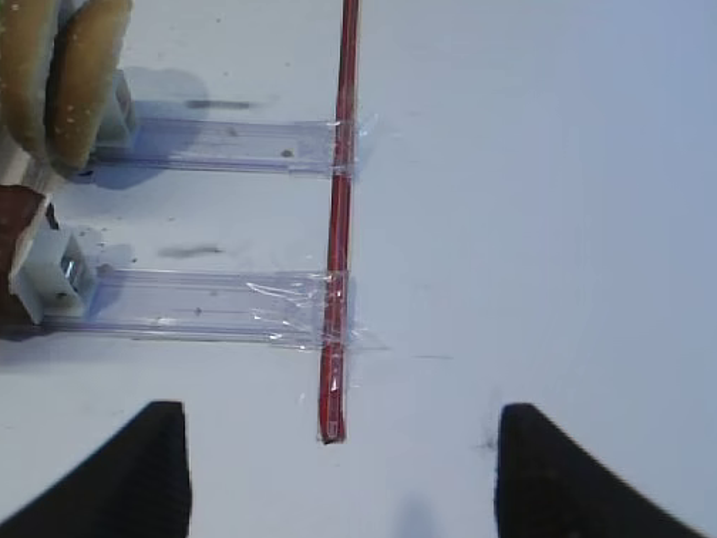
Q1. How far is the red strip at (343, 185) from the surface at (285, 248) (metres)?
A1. 0.046 m

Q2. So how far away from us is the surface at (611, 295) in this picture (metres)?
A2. 0.298 m

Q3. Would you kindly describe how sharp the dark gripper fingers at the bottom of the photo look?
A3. Blurry and out of focus.

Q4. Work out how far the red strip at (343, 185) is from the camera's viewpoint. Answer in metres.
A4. 0.333 m

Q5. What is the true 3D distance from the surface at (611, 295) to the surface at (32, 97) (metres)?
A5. 0.249 m

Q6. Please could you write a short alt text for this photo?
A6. A robot gripper's view of a white surface with a thin red strip, clear tape and bun-like items at the left edge.

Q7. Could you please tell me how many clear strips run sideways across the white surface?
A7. There are two clear strips running sideways.

